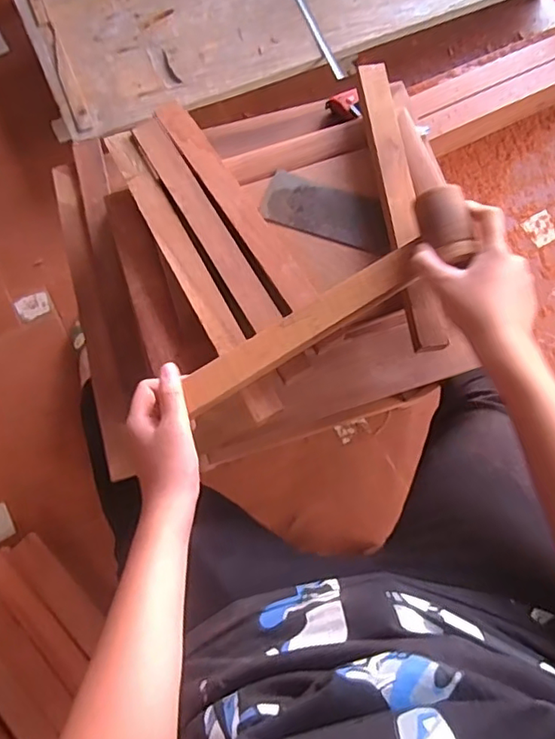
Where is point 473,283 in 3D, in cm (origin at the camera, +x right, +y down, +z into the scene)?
(16.6, -7.3, 45.5)

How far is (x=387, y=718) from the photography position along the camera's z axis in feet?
0.980

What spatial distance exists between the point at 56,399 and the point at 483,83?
1.161m

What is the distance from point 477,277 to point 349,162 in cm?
24.8

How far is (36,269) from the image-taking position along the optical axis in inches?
47.50

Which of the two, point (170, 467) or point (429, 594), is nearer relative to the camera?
point (429, 594)

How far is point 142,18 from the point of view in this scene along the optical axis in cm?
121.6

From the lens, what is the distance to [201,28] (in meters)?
1.201

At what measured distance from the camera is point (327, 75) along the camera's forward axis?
119.5cm

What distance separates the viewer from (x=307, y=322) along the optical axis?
52.3 centimetres

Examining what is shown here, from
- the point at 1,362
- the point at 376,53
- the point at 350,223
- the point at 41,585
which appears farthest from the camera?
the point at 376,53

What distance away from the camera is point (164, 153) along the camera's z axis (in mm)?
599

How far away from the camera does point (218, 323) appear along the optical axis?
56.2 centimetres

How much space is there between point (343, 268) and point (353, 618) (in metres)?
0.344

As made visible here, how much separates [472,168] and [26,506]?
1187mm

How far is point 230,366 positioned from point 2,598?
0.787m

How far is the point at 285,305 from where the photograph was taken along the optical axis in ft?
1.829

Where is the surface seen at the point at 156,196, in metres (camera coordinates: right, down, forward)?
(-0.131, -0.189, 0.595)

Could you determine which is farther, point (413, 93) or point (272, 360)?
point (413, 93)

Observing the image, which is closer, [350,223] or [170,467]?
[170,467]

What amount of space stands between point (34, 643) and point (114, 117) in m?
1.010

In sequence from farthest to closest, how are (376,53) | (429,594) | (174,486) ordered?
(376,53)
(174,486)
(429,594)

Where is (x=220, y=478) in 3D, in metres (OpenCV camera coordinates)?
(-0.108, 0.207, 1.113)
